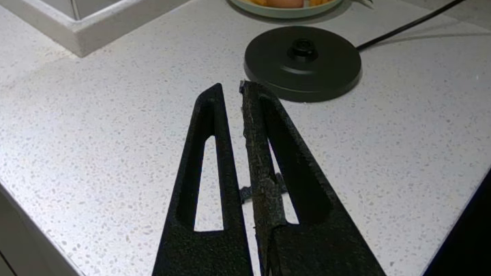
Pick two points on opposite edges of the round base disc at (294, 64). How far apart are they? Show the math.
Physical size ~ 13.7 cm
Edges: (245, 64), (361, 64)
Size in pixels = 361 - 245 = 116 px
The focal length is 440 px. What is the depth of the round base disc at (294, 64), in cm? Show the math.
Distance from the camera = focal length * physical size / size in pixels = 440 * 13.7 / 116 = 52.0 cm
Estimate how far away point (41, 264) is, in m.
0.740
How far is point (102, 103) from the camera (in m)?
0.510
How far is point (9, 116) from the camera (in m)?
0.501
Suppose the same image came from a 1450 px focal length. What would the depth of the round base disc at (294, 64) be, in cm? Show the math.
Distance from the camera = focal length * physical size / size in pixels = 1450 * 13.7 / 116 = 171.2 cm
